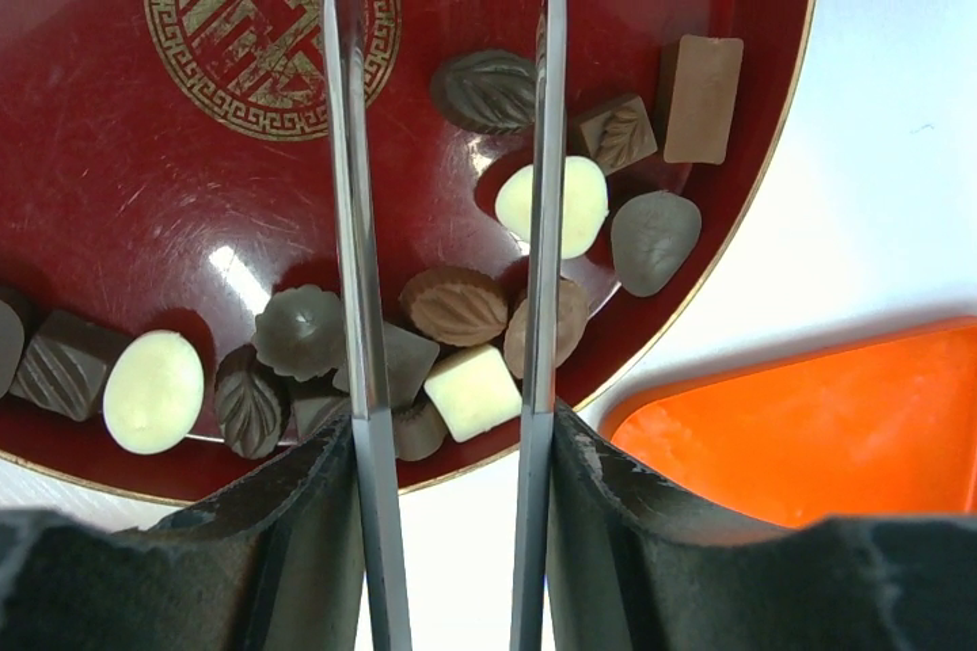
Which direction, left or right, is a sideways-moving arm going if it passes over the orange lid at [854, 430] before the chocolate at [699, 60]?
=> Left
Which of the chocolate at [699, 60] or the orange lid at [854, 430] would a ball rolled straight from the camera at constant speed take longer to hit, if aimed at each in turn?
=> The orange lid
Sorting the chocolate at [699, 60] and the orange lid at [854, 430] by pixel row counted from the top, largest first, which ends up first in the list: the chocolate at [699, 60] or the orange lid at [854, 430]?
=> The orange lid
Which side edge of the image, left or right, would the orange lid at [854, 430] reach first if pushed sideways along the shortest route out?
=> Right
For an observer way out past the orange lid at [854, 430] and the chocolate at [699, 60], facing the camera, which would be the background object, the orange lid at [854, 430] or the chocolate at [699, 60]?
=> The chocolate
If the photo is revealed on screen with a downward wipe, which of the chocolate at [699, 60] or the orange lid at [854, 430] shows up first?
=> The chocolate
